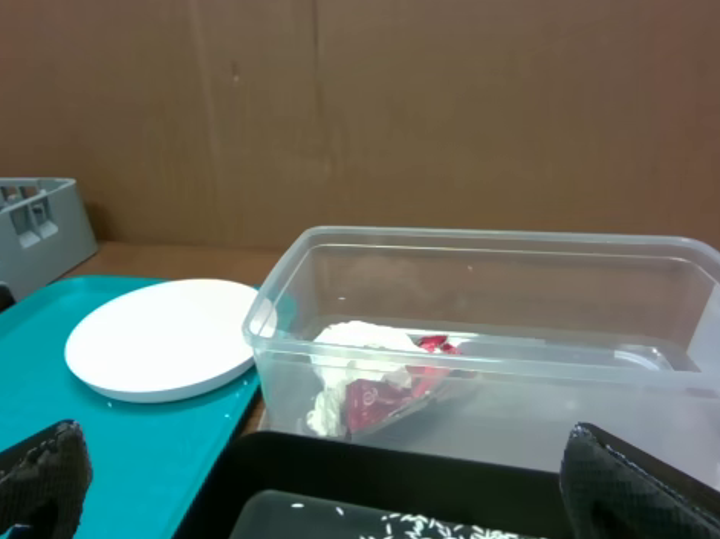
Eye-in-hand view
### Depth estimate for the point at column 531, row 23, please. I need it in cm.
50.3 centimetres

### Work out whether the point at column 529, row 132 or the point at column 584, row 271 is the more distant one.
the point at column 529, row 132

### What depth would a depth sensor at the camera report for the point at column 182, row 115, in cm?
60.8 centimetres

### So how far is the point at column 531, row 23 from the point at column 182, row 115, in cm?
41.0 centimetres

